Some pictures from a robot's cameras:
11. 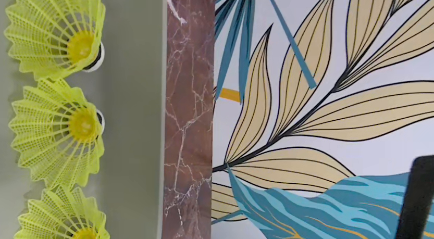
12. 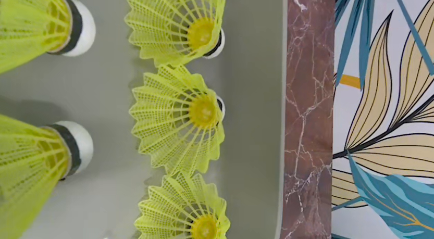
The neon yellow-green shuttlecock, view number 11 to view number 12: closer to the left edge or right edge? Right edge.
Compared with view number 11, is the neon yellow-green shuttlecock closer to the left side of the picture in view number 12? No.
